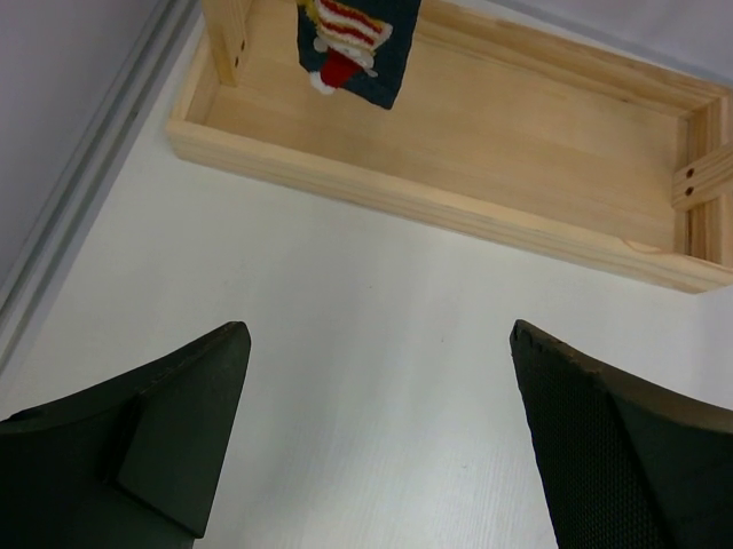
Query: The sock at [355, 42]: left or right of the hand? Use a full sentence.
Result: Aligning the TCP with the sock at [355, 42] requires a shift to the left.
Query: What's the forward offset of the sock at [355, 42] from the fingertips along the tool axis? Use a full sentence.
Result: In the pointing direction, the distance still to close between the jaws and the sock at [355, 42] is 19.1 cm.
